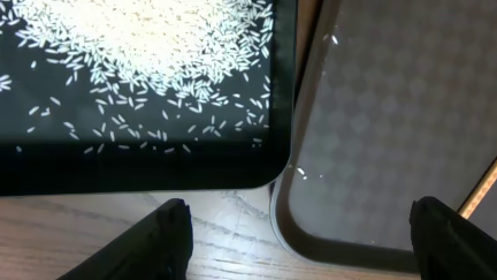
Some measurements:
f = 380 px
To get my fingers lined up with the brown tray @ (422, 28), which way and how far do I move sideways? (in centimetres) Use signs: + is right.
8.9
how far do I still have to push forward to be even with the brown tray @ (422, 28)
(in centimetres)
18.6
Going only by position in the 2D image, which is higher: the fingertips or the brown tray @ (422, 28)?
the brown tray @ (422, 28)
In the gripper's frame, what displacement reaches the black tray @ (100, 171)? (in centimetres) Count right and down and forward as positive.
(-12.1, 7.6, 11.2)
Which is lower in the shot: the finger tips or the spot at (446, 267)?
the spot at (446, 267)
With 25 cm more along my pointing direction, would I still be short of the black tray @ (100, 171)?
no
